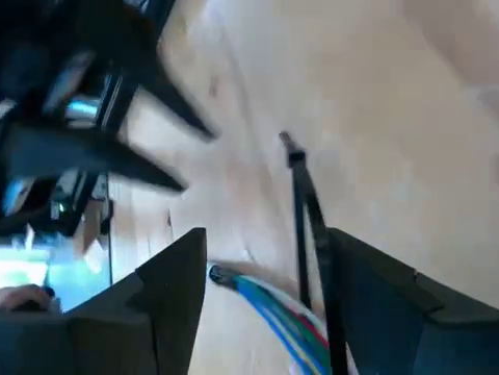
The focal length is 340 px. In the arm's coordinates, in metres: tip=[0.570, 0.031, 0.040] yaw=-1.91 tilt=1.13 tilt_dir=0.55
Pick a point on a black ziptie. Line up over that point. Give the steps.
Black ziptie: at (303, 234)
Where the gripper would land: (352, 248)
Offset right in the image ≈ -0.027 m
Offset up in the image ≈ 0.007 m
Image right, in the arm's axes = (cos(yaw), sin(yaw)) = (cos(-1.91), sin(-1.91)) = (-0.333, -0.943)
Image up, in the arm's axes = (-sin(yaw), cos(yaw)) = (0.943, -0.333)
Move = offset right × image right + offset up × image up = -0.027 × (-0.333, -0.943) + 0.007 × (0.943, -0.333) = (0.016, 0.023) m
Goal = tip + move = (0.570, 0.031) + (0.016, 0.023) = (0.586, 0.054) m
Length of the move = √(0.016² + 0.023²) = 0.028 m
Lined up before moving (within 0.02 m)? 0.028 ≥ 0.02, so no
